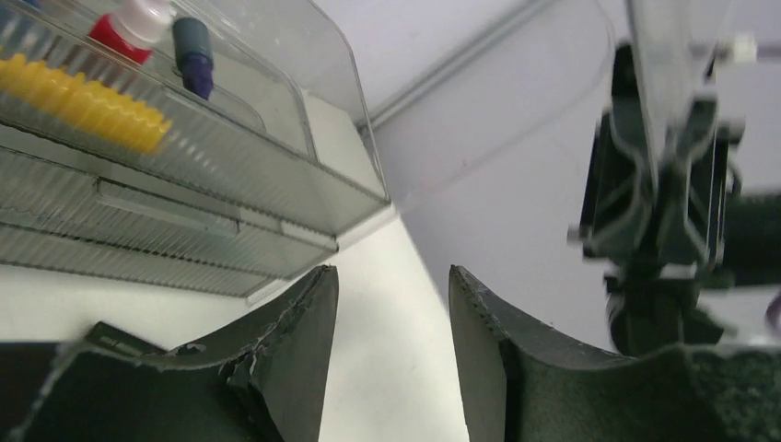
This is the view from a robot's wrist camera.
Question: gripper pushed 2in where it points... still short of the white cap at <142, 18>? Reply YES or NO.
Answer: YES

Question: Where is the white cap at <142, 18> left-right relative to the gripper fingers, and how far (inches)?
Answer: Roughly 4.0in to the left.

